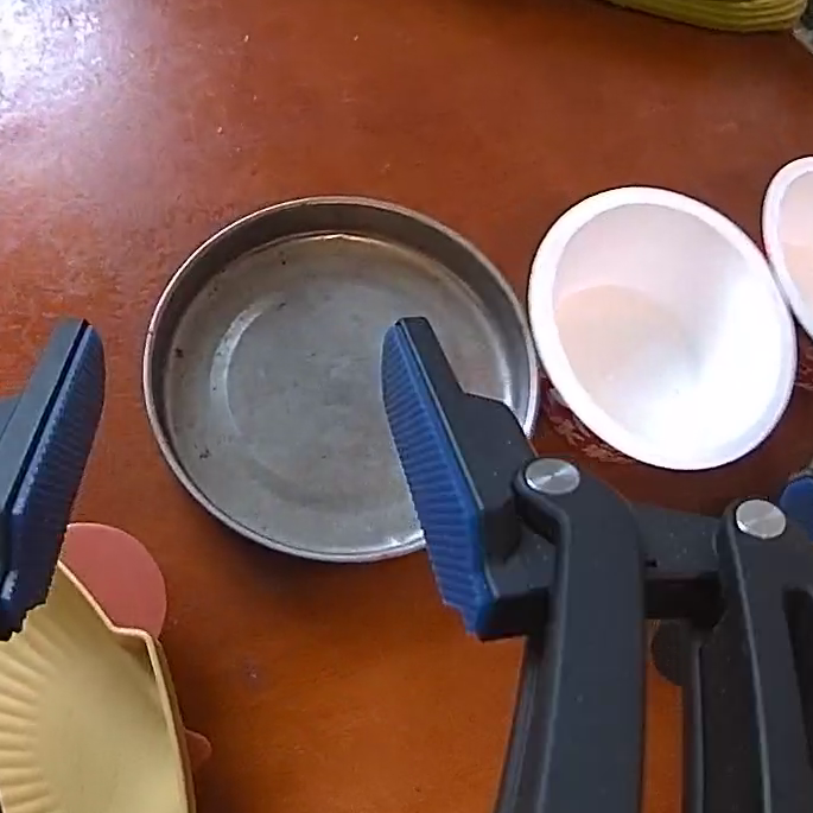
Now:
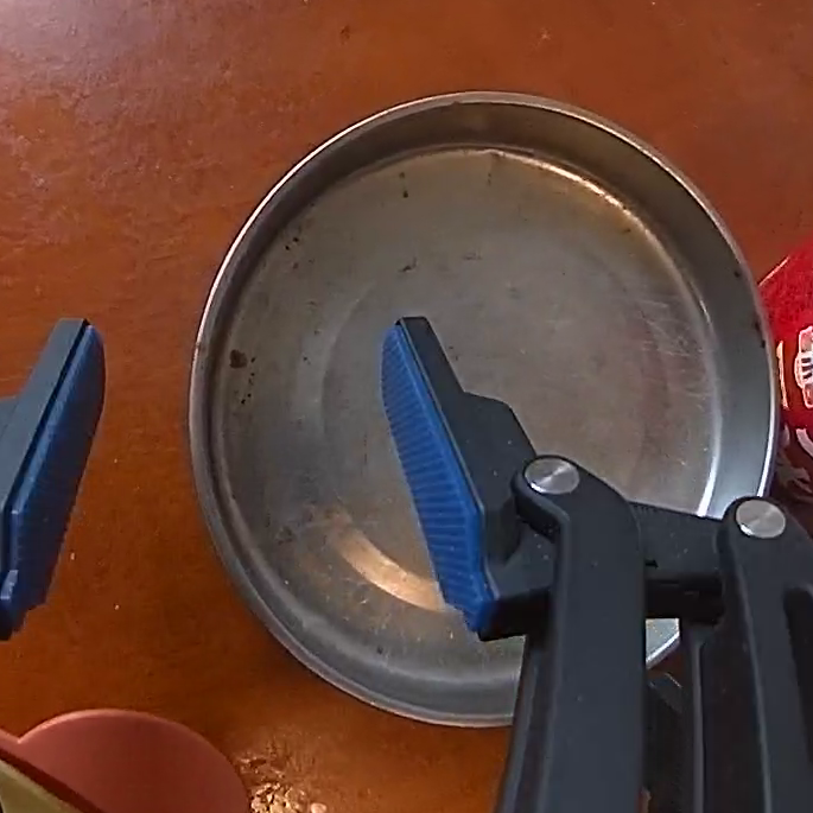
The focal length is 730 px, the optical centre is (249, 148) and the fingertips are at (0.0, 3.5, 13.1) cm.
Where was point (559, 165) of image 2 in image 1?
[383, 242]
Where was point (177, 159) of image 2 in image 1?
[150, 248]
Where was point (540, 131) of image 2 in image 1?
[370, 221]
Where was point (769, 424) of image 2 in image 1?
[532, 406]
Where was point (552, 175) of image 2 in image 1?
[381, 248]
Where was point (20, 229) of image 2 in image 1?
[59, 288]
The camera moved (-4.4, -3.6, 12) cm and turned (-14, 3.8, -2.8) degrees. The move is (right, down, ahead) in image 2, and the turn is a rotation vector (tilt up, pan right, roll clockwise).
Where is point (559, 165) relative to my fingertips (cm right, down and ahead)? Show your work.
Match in image 1: (383, 242)
Lens distortion: too large to triangulate
Estimated depth ≈ 17.0 cm
Right of the camera ≈ 7.7 cm
Down from the camera ≈ 0.4 cm
Offset = (right, down, depth) - fingertips = (7.7, 0.4, 17.0) - (0.0, 3.5, 13.1) = (7.7, -3.1, 3.9) cm
Is that point where the fingertips would close? no
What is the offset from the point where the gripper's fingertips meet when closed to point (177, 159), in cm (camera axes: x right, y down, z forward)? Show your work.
Match in image 1: (150, 248)
Lens distortion: small
With the camera's turn undone = (150, 248) rotated by (14, -3.8, 2.8) degrees = (100, 63)
Disparity in y = 63 - 159 = -96 px
Pixels from centre = 63 - 148 = -85 px
Depth = (focal length * move down - pixels from centre * move ahead) / disparity = (730 * (-3.6) - (-85) * 12) / (-96) = (-2628 - (-1020)) / (-96) = -1608 / (-96) = 16.8 cm
Right of the camera = (x - centre x) * depth / focal length = (177 - 249) * 16.8 / 730 = -1.7 cm
Down from the camera = (y - centre y) * depth / focal length = (159 - 148) * 16.8 / 730 = 0.3 cm
Offset = (right, down, depth) - fingertips = (-1.7, 0.3, 16.8) - (0.0, 3.5, 13.1) = (-1.7, -3.2, 3.7) cm
Is that point where the fingertips would close? no
